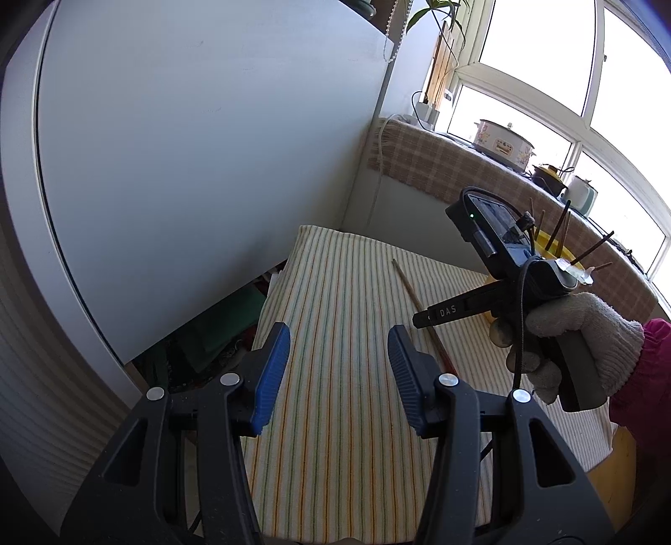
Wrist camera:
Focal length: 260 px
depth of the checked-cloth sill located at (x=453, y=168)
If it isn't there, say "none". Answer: 48.6 cm.
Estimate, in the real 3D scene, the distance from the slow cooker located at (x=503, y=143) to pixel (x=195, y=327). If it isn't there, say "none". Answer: 113.4 cm.
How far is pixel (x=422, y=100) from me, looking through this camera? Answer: 62.1 cm.
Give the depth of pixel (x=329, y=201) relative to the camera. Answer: 57.4 cm.
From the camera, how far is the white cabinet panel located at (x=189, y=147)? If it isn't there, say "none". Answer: 22.5 cm.
